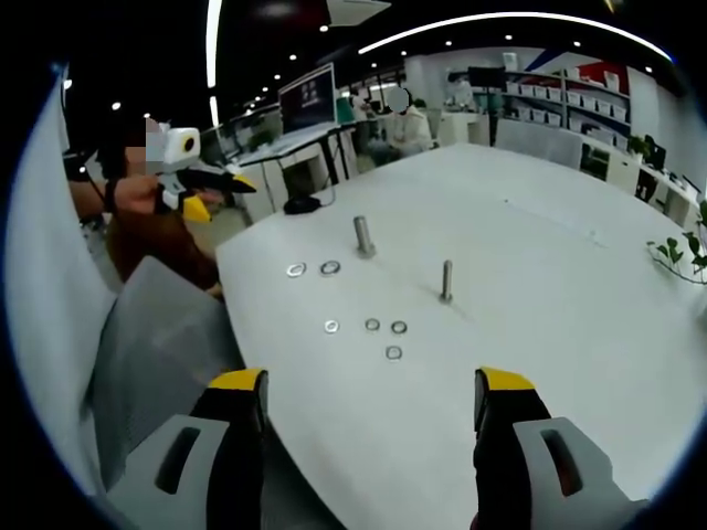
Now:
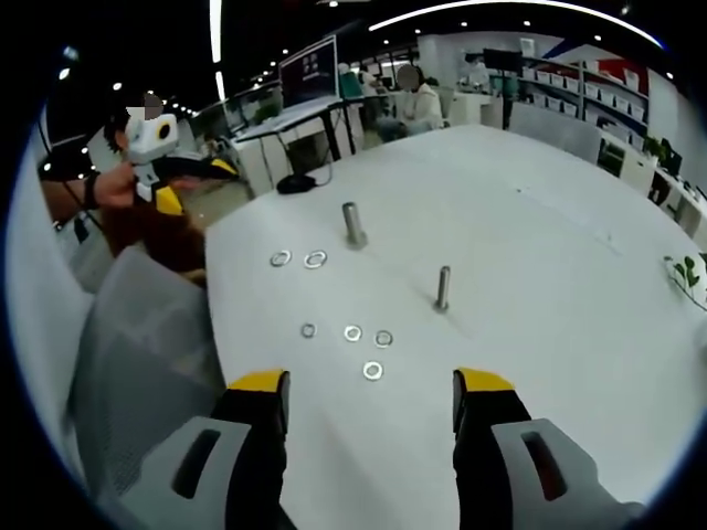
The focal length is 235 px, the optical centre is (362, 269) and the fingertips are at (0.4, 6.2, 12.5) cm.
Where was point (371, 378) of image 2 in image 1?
[391, 361]
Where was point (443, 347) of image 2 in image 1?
[451, 331]
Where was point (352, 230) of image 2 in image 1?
[363, 241]
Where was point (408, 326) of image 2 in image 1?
[419, 316]
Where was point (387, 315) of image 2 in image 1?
[399, 309]
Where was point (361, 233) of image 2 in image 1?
[370, 244]
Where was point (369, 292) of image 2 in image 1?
[382, 291]
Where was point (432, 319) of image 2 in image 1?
[439, 309]
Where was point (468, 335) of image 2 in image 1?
[471, 320]
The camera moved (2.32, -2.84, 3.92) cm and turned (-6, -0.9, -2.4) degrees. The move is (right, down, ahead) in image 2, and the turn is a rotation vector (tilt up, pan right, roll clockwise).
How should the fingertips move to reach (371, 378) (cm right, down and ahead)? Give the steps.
Match in image 1: (391, 361)
Lens distortion: too large to triangulate
Estimated depth ≈ 20.3 cm
Right of the camera ≈ 0.8 cm
Down from the camera ≈ 10.3 cm
From the fingertips = (right, down, depth) - fingertips = (0.8, 10.3, 20.3) - (0.4, 6.2, 12.5) = (0.4, 4.1, 7.8) cm
Between the fingers? no
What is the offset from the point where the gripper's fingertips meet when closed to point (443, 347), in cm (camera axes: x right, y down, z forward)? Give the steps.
Match in image 1: (451, 331)
Lens distortion: small
Without the rotation = (451, 331) rotated by (6, 0.9, 2.4) degrees = (451, 309)
Parallax in y = 309 - 347 = -38 px
Pixels from centre = 309 - 269 = 40 px
Depth = (focal length × move down - pixels from centre × move ahead) / parallax = (235 × (-2.84) - 40 × 3.92) / (-38) = (-667.4 - 156.8) / (-38) = -824.2 / (-38) = 21.7 cm
Right of the camera ≈ 8.1 cm
Down from the camera ≈ 7.8 cm
From the fingertips = (right, down, depth) - fingertips = (8.1, 7.8, 21.7) - (0.4, 6.2, 12.5) = (7.7, 1.6, 9.2) cm
Between the fingers? no
